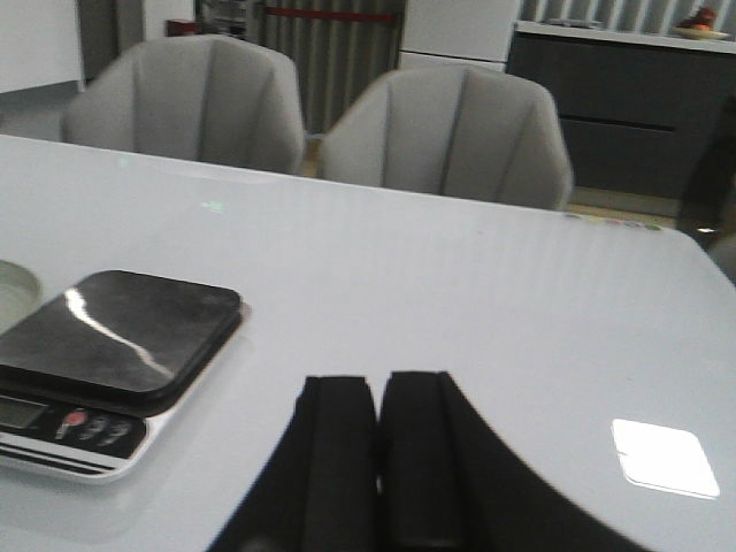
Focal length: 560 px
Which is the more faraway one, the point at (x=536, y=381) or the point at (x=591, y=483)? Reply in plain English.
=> The point at (x=536, y=381) is further.
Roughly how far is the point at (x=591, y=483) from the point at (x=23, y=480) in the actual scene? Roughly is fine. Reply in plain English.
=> Around 35cm.
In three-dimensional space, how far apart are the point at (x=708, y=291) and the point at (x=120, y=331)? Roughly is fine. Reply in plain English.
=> That's roughly 61cm.
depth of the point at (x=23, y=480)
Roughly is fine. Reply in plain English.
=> Roughly 33cm from the viewpoint.
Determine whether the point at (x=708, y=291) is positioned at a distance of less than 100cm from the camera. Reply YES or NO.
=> YES
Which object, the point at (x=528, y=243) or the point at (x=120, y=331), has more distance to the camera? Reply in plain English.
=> The point at (x=528, y=243).
